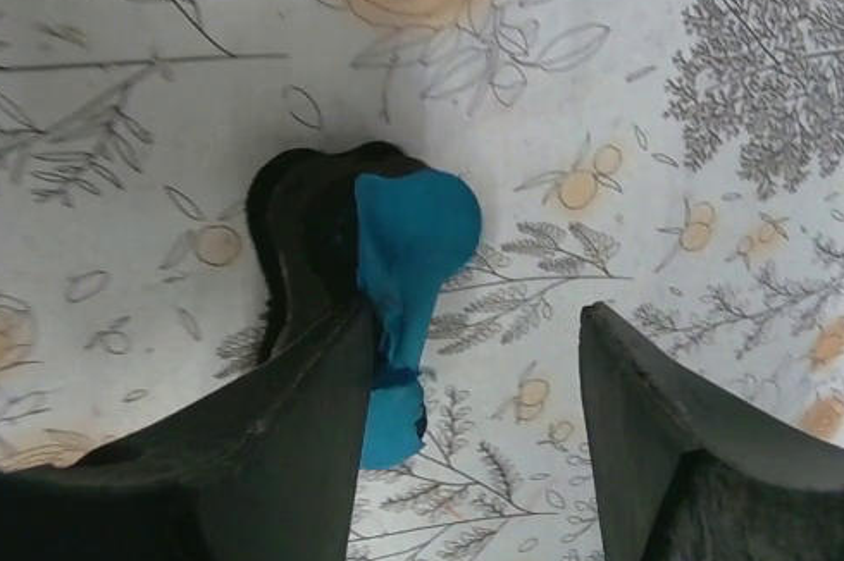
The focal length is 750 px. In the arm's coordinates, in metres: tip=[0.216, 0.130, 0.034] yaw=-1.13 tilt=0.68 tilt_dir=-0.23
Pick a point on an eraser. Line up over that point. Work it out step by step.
Eraser: pixel (412, 240)
Where the gripper would land: (447, 291)
Gap right in the image: about -0.007 m
Gap up in the image: about 0.013 m
Image right, in the arm's axes = (cos(yaw), sin(yaw)) = (cos(-1.13), sin(-1.13)) = (0.427, -0.904)
Image up, in the arm's axes = (-sin(yaw), cos(yaw)) = (0.904, 0.427)
Move = gap right * image right + gap up * image up = -0.007 * (0.427, -0.904) + 0.013 * (0.904, 0.427) = (0.009, 0.012) m
Goal = tip + move = (0.216, 0.130) + (0.009, 0.012) = (0.225, 0.142) m
Distance to move = sqrt(0.009^2 + 0.012^2) = 0.015 m
Lined up to begin with (within 0.02 m)? 0.015 < 0.02, so yes
